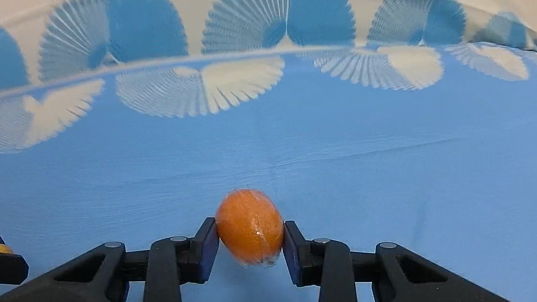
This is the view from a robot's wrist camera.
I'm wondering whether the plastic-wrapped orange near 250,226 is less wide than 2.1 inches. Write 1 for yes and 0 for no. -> 1
